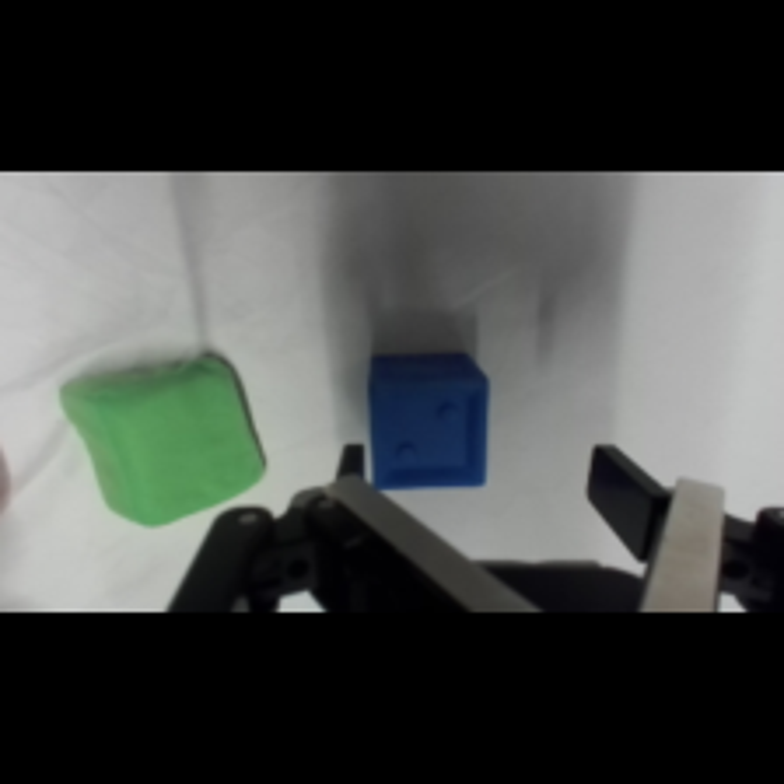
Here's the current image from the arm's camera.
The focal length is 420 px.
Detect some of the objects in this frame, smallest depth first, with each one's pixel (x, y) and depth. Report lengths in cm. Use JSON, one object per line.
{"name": "blue cube", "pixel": [428, 414], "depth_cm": 18.5}
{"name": "green block", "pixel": [166, 446], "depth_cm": 20.8}

